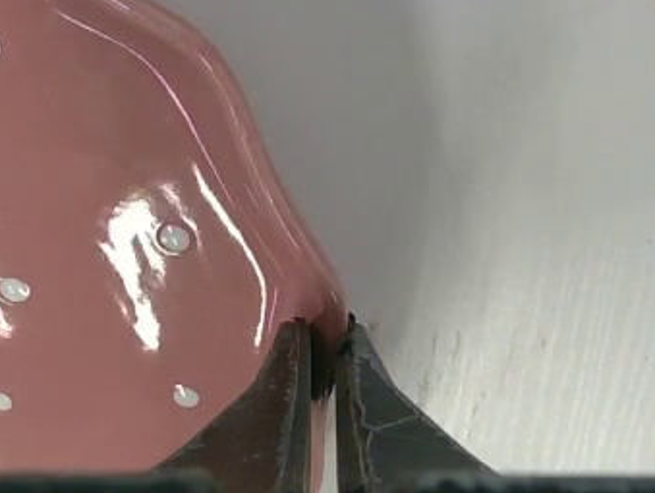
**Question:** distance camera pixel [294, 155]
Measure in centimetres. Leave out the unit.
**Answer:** 18.4

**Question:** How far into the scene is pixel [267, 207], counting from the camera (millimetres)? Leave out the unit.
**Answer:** 148

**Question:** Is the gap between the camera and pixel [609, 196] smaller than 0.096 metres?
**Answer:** no

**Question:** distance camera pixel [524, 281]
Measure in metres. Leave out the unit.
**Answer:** 0.189

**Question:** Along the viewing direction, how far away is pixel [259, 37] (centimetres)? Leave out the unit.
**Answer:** 17.7

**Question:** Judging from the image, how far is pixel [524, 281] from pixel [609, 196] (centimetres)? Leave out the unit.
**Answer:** 2.9

